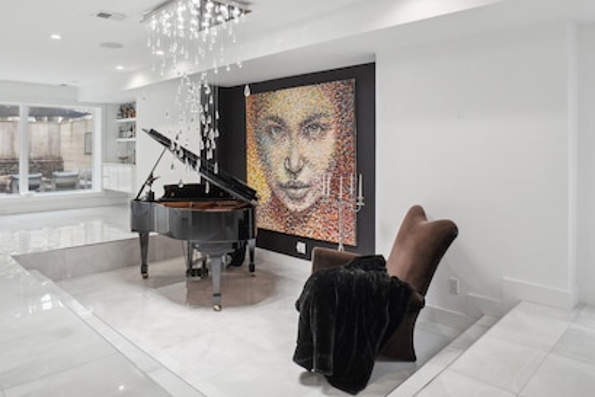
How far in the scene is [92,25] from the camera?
14.7 feet

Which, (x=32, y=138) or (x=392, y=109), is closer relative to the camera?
(x=392, y=109)

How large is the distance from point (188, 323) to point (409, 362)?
79.2 inches

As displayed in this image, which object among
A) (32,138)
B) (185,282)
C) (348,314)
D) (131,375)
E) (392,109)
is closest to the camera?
(131,375)

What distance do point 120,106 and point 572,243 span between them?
906 cm

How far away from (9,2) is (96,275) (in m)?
3.35

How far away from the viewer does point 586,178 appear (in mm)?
3654

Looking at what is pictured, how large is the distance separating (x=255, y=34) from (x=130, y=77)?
11.1 ft

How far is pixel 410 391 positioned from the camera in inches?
105

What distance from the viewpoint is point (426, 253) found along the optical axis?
11.2ft

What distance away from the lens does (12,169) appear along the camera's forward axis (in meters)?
8.73

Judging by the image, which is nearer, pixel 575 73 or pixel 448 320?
pixel 575 73

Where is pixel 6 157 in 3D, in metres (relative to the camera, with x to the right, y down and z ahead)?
(-5.83, -0.83, 8.67)

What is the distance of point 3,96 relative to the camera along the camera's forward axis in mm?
8270

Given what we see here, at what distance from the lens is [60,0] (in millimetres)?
3725

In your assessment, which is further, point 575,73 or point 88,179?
point 88,179

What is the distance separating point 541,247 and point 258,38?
3410 mm

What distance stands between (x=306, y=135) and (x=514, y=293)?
9.55 feet

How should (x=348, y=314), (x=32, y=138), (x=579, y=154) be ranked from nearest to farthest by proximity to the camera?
1. (x=348, y=314)
2. (x=579, y=154)
3. (x=32, y=138)

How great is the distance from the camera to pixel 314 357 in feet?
10.1

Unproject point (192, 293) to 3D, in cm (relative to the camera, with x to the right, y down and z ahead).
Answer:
(-119, 105, 510)

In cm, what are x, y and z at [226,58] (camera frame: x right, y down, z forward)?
(-88, -173, 529)

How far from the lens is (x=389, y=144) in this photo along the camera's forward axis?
4468mm
